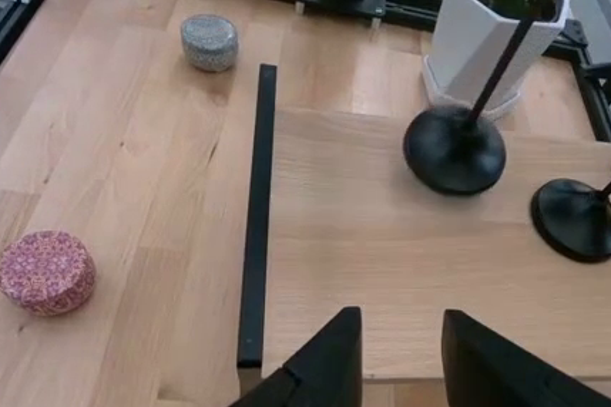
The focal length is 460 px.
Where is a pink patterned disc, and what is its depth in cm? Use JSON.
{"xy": [44, 273], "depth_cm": 33.8}
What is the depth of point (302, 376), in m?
0.071
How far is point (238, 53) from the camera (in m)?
0.555
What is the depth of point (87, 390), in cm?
33.9
